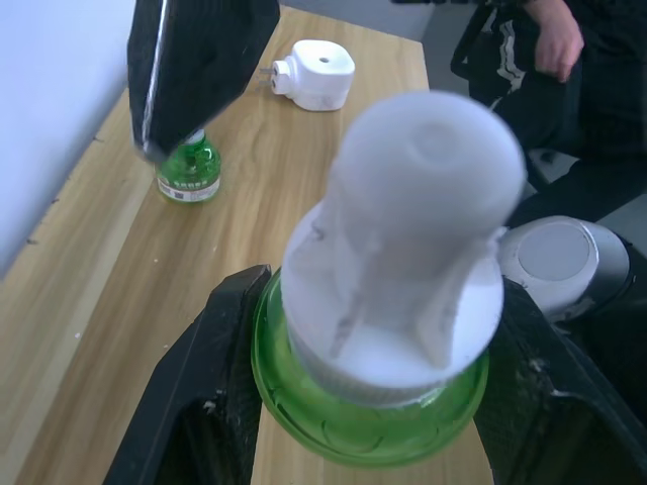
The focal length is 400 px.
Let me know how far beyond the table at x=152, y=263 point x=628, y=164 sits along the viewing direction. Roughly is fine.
approx. 63 cm

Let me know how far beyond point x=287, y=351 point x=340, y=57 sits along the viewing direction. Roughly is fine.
approx. 30 cm

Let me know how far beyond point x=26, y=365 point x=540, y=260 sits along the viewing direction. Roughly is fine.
approx. 13 cm

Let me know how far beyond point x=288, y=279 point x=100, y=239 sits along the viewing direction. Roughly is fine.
approx. 21 cm

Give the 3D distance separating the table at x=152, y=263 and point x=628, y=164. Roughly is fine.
approx. 104 cm

